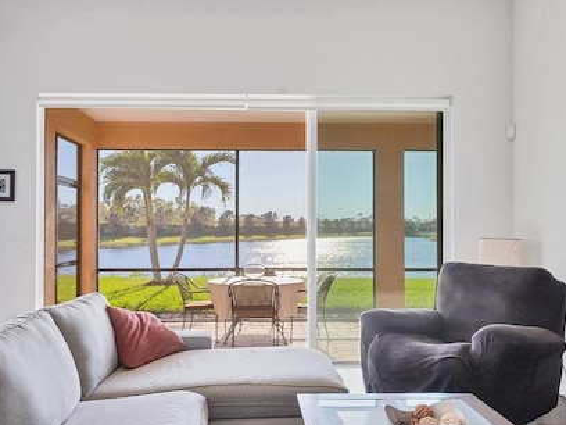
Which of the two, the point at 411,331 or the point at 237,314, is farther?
the point at 237,314

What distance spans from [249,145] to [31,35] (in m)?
3.67

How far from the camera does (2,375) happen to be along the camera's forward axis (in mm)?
1788

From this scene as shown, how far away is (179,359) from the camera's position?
311 cm

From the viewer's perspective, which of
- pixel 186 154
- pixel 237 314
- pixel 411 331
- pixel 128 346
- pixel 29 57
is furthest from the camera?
pixel 186 154

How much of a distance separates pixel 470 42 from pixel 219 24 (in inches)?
80.6

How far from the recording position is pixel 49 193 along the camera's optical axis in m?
5.23

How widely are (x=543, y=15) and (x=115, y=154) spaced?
5.51 m

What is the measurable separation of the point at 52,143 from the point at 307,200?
99.3 inches

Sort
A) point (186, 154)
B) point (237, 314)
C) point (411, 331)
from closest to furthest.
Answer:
point (411, 331) → point (237, 314) → point (186, 154)

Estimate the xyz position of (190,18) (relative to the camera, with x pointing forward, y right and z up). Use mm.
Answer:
(4681, -742, 1550)

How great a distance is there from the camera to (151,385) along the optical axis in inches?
104

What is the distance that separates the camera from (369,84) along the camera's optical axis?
4764mm

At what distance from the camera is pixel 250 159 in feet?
26.4

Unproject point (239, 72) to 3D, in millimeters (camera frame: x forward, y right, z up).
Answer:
(4686, -353, 1117)

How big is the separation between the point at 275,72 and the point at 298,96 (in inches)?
10.5

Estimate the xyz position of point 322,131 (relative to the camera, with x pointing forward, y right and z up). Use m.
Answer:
(4.91, 0.33, 0.68)

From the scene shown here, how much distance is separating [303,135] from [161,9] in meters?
3.62

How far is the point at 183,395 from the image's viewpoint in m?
2.47

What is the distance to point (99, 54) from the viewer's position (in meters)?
4.62

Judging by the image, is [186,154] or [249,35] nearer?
[249,35]

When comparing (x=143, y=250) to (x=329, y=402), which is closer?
(x=329, y=402)

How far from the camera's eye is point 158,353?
3188 millimetres
